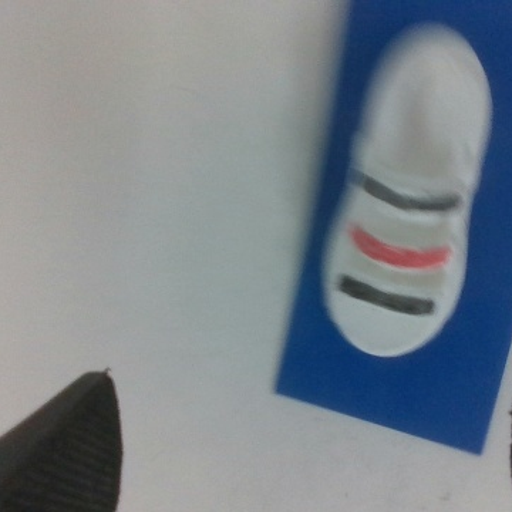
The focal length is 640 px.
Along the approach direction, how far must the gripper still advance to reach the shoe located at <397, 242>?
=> 5.6 inches
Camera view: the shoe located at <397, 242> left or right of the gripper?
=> Right
